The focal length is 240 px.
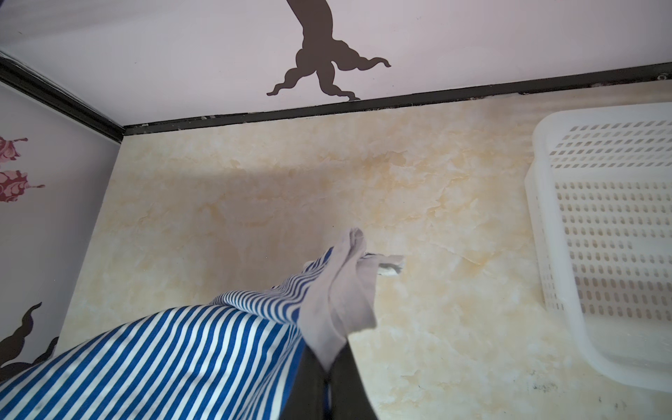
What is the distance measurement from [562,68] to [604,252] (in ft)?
1.00

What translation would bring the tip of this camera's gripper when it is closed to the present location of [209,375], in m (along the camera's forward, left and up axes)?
(0.062, 0.077, -0.059)

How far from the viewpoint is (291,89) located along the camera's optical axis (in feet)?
1.61

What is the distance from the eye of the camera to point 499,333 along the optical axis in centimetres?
32.0

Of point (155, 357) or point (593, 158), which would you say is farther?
point (593, 158)

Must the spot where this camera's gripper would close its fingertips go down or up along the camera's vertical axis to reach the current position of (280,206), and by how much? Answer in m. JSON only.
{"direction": "up", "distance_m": 0.039}

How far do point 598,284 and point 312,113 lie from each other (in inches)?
20.36

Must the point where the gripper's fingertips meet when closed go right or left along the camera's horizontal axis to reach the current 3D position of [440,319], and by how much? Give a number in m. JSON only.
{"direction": "right", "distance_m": 0.167}

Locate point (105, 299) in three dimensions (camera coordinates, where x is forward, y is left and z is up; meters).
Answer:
(0.478, 0.448, -0.190)

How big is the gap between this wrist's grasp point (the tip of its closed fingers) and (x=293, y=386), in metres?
0.03

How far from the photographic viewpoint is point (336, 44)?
403 millimetres

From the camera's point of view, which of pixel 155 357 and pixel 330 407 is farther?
pixel 155 357

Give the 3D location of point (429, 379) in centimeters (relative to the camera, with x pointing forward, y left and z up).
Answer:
(32.4, -14.2, -23.2)

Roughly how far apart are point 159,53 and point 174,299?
1.405ft

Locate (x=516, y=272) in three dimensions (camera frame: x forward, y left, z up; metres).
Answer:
(0.336, -0.272, -0.097)

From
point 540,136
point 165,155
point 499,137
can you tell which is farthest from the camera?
point 165,155

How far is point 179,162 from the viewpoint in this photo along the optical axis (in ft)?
1.76

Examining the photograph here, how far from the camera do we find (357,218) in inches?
16.14

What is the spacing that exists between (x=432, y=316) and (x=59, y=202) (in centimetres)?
80.1

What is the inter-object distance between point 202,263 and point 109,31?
406 millimetres

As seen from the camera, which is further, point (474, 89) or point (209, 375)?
point (474, 89)

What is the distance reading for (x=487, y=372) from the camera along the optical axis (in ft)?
1.02

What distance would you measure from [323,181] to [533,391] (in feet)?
1.32

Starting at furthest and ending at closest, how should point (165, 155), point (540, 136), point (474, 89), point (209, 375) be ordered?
1. point (165, 155)
2. point (474, 89)
3. point (540, 136)
4. point (209, 375)

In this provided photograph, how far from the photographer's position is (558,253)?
0.800 feet

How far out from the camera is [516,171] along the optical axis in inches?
14.70

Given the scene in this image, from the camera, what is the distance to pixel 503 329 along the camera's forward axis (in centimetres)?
32.1
